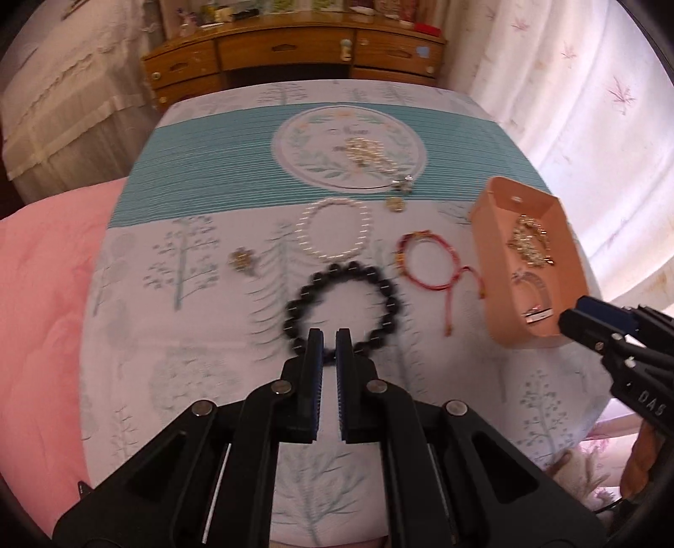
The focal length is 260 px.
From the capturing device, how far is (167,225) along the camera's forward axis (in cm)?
24.9

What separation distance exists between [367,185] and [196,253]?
0.198 meters

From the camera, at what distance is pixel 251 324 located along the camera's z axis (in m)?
0.204

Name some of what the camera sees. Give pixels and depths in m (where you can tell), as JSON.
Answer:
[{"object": "white pearl bracelet", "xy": [334, 229]}, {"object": "black bead bracelet", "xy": [341, 307]}, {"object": "small gold brooch", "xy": [242, 260], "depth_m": 0.218}, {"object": "pink quilt", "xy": [42, 295]}, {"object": "gold coin charm", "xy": [395, 205], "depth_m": 0.263}, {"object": "tablecloth", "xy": [210, 379], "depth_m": 0.180}]

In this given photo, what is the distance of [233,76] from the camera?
76.3cm

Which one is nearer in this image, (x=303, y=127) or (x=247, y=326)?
(x=247, y=326)

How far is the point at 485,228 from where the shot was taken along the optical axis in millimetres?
225

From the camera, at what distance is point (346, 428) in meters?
0.069

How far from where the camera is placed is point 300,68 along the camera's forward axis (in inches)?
30.03

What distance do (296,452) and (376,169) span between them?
0.303 metres

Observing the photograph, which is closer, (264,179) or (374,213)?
(374,213)

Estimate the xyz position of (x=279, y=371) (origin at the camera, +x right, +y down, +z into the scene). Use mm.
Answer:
(-40, 83, 187)

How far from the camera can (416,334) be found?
0.203 m

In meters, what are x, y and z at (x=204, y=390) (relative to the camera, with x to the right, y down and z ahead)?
(-0.103, 0.102, 0.175)

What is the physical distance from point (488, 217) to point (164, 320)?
32.6cm

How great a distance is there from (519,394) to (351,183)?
0.285 m

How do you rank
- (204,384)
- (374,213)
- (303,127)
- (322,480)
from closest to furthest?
(322,480) < (204,384) < (374,213) < (303,127)

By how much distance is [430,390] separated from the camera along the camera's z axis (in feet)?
0.592
